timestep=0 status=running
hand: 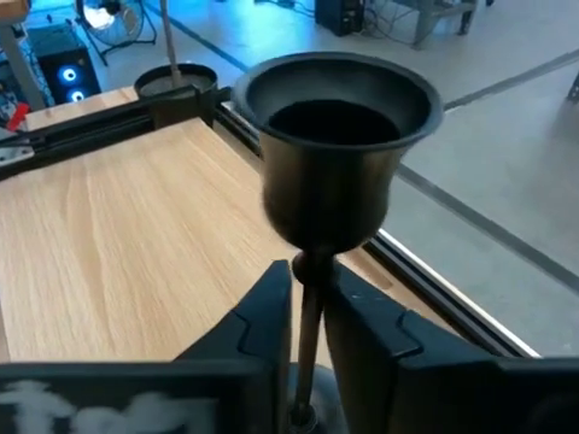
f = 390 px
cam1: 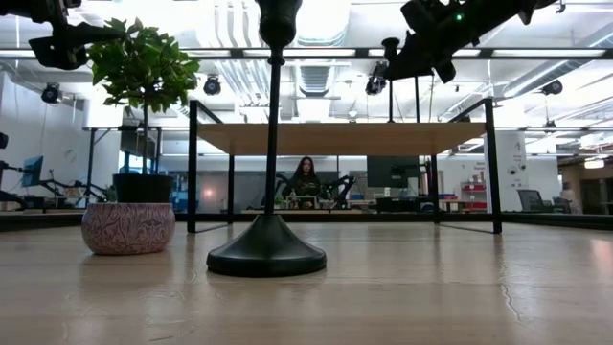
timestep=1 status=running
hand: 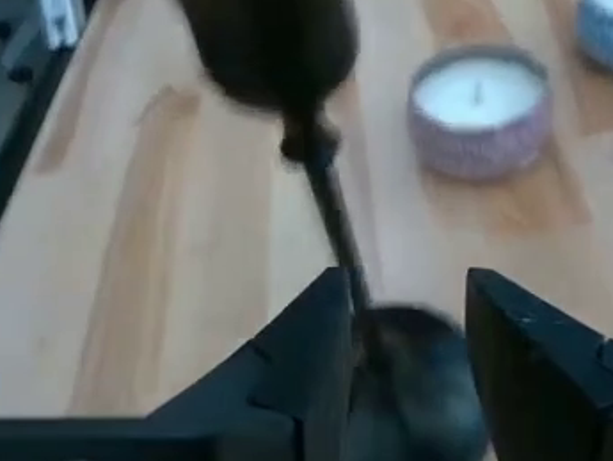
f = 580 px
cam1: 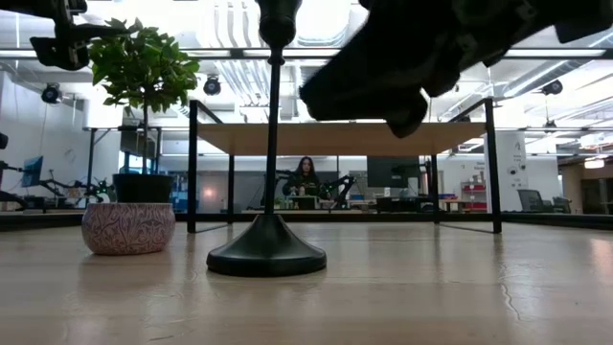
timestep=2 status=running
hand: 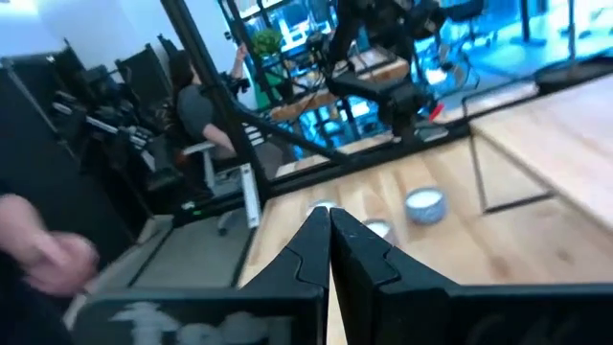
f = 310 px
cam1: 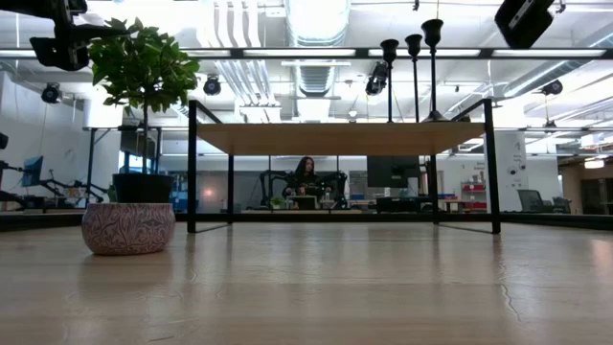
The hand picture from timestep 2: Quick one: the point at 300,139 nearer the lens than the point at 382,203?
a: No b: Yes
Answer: a
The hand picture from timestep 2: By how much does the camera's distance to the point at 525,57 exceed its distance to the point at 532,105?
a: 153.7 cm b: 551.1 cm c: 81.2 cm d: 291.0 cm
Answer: d
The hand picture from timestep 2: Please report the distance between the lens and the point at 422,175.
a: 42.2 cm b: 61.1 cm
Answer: b
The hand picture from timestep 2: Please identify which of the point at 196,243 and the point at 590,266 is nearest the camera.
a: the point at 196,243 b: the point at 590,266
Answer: b
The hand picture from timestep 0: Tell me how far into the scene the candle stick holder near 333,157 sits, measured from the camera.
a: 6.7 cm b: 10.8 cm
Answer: a
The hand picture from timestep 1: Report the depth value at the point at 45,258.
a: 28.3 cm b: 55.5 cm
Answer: a
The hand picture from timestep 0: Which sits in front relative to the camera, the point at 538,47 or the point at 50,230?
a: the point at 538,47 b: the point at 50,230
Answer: b
